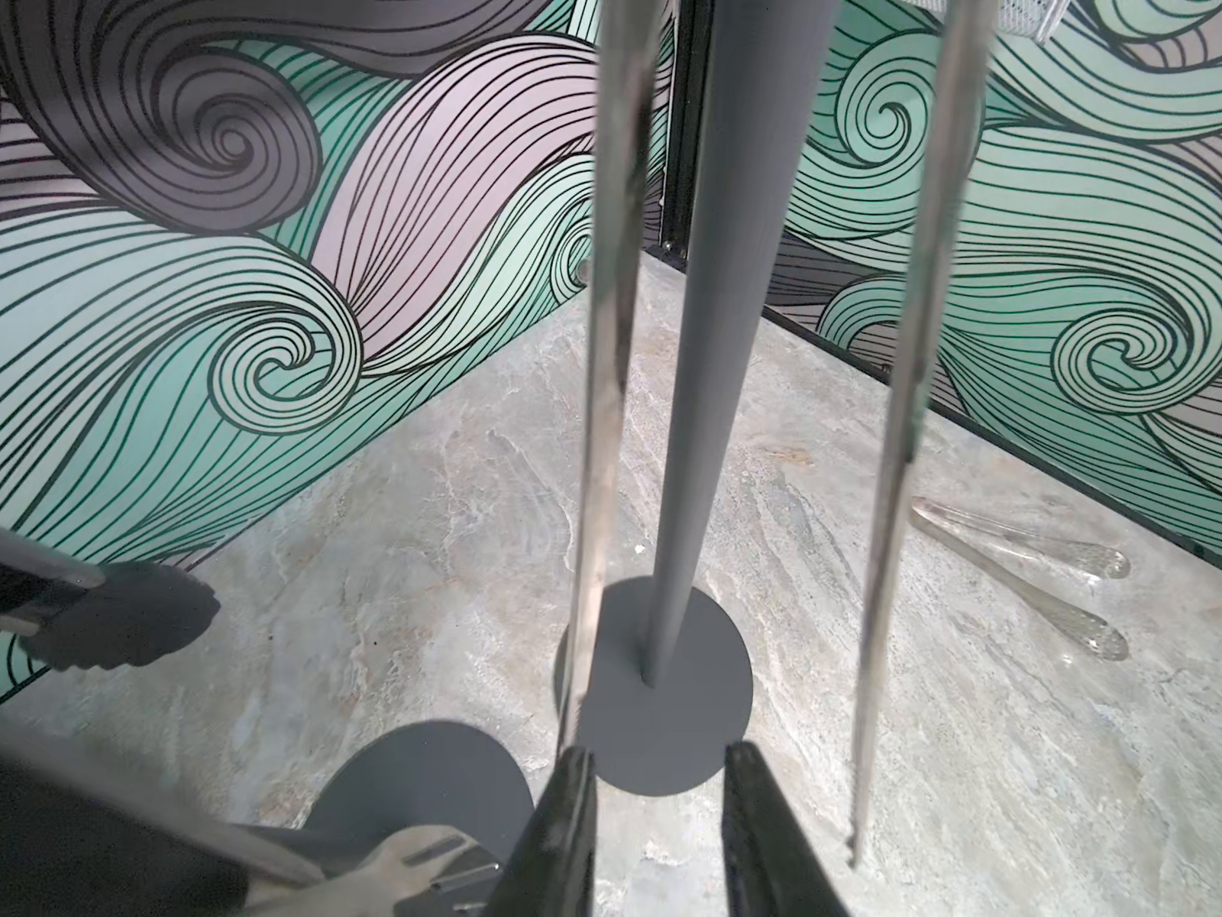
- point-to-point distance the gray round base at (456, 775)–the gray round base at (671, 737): 139 mm.
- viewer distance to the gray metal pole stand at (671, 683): 367 mm.
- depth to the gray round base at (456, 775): 326 mm.
